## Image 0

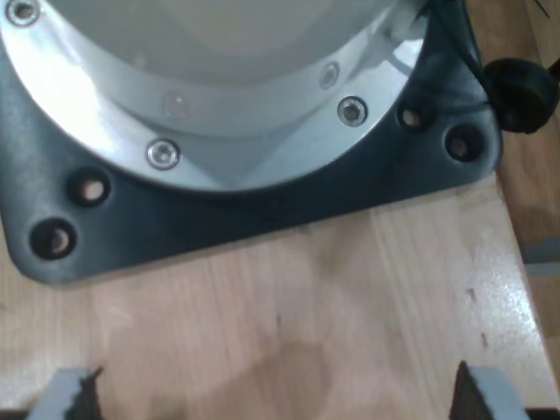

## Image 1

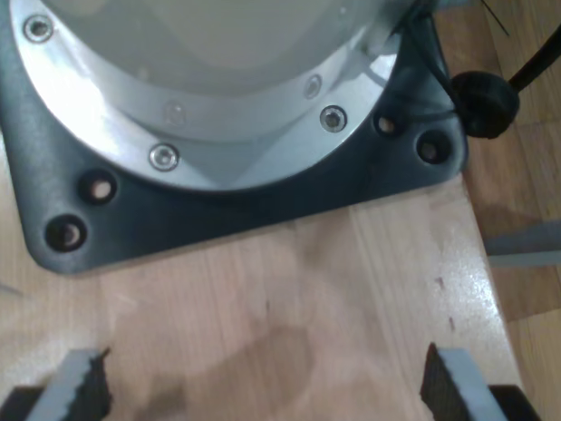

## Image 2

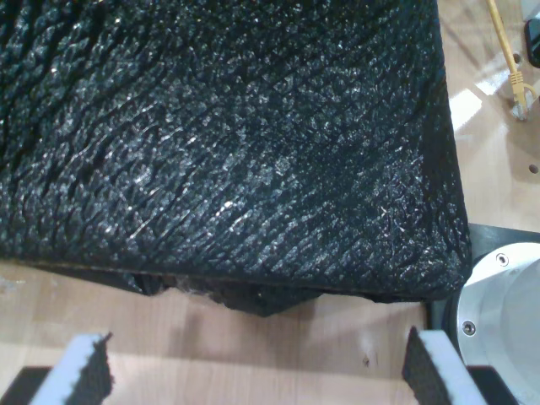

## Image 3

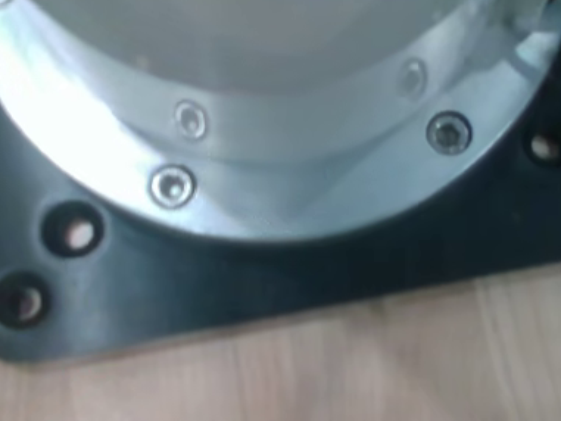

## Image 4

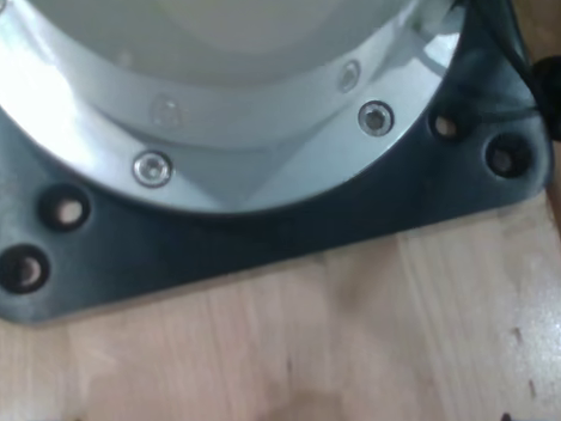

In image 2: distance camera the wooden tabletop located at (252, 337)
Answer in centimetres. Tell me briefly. Somewhere near 30.6 centimeters.
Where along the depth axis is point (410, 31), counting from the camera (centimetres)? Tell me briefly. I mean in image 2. It's about 30.4 centimeters away.
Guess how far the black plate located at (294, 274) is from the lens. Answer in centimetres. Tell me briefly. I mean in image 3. 16.5 centimeters.
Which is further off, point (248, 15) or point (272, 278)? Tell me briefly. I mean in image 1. I think point (272, 278).
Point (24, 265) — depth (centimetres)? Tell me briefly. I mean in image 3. The camera is 18.2 centimeters from point (24, 265).
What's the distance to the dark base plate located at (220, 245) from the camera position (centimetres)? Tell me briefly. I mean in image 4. It's 16.5 centimeters away.
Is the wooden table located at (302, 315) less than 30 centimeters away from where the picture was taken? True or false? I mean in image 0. true
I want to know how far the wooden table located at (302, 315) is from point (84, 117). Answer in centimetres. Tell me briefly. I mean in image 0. That's roughly 8.2 centimeters.
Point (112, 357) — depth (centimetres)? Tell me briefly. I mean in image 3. It's roughly 18.2 centimeters from the lens.
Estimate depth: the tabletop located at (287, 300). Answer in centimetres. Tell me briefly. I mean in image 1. I'd estimate 18.2 centimeters.
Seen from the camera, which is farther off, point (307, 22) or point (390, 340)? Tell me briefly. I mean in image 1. Point (390, 340) is further away.
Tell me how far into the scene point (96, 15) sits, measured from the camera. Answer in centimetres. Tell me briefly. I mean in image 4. The depth is 8.3 centimeters.
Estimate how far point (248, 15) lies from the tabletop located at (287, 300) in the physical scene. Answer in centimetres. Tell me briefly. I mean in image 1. approx 12.4 centimeters
